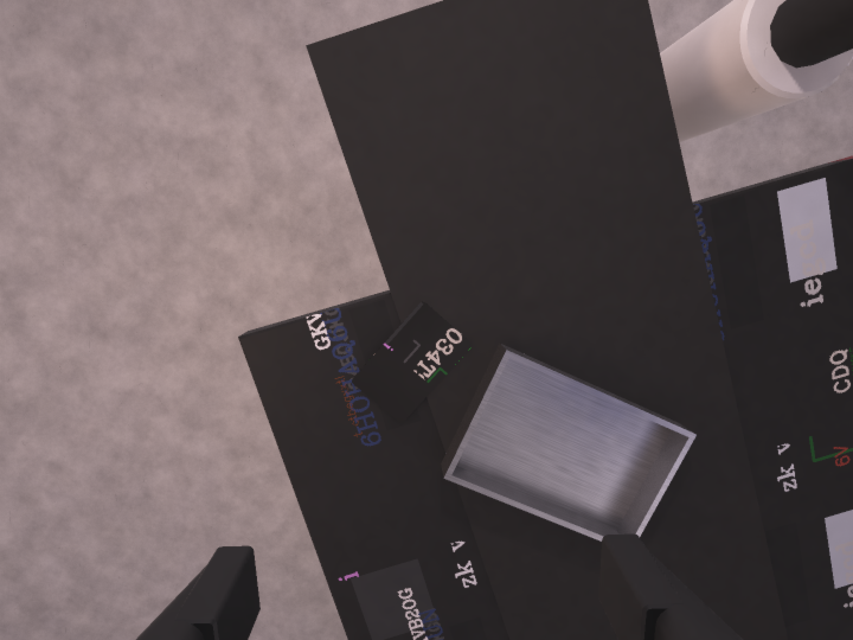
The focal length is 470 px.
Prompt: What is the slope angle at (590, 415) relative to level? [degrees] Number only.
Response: 0

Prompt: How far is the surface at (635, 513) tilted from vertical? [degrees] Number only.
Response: 0

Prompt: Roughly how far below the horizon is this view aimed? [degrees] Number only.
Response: 80

